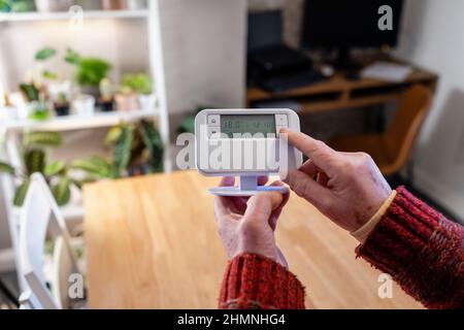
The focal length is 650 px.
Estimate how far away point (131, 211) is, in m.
1.384
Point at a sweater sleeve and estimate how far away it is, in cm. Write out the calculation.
Location: (259, 286)
Edge pixels: (223, 279), (303, 292)
Span in the image = sqrt((303 - 223)**2 + (292 - 279)**2) = 81 px
Physical span ~ 11.0 cm
Depth = focal length * physical span / span in the image = 650 * 11.0 / 81 = 88.3 cm
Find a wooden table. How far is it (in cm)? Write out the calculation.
Location: (192, 255)
Edge pixels: (87, 233), (418, 304)
Span in the image = sqrt((418 - 87)**2 + (304 - 233)**2) = 339 px
Physical span ~ 65.4 cm
Depth = focal length * physical span / span in the image = 650 * 65.4 / 339 = 125.4 cm
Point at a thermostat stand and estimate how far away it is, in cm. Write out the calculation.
Location: (246, 188)
Edge pixels: (209, 190), (286, 187)
Span in the image = sqrt((286 - 209)**2 + (190 - 187)**2) = 77 px
Physical span ~ 10.2 cm
Depth = focal length * physical span / span in the image = 650 * 10.2 / 77 = 86.1 cm
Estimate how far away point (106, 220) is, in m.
1.363
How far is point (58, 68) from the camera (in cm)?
183.1
